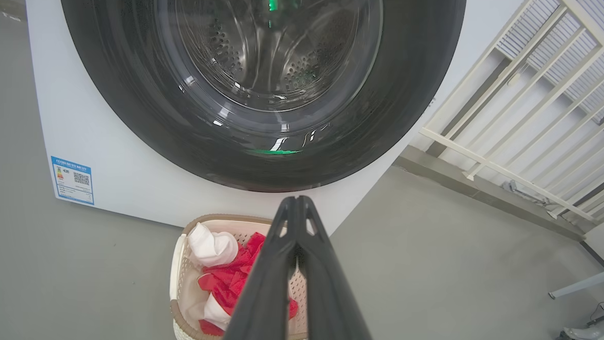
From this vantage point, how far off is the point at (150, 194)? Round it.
19 in

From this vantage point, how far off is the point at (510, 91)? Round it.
54 in

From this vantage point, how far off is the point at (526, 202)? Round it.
72 in

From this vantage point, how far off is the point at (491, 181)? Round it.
70 in

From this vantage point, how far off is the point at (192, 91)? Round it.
15 in

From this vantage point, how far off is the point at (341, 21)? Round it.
14 in

